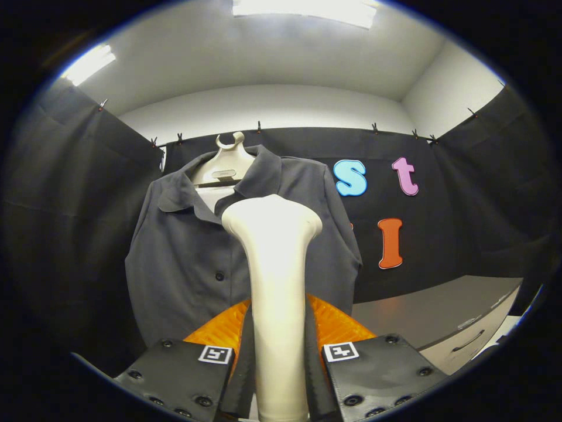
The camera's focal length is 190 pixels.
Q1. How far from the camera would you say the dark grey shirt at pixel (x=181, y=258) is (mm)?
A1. Roughly 309 mm from the viewpoint.

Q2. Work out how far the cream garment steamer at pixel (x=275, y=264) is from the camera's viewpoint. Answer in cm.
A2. Estimated at 12.4 cm.

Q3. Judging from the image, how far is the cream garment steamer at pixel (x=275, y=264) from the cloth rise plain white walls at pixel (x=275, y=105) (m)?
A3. I'd say 2.047 m.

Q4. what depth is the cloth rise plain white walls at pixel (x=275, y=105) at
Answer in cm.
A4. Its depth is about 171.0 cm.

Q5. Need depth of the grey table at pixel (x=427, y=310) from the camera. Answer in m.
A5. Its depth is about 0.308 m.

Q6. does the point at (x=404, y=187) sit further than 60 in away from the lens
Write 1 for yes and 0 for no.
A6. 0

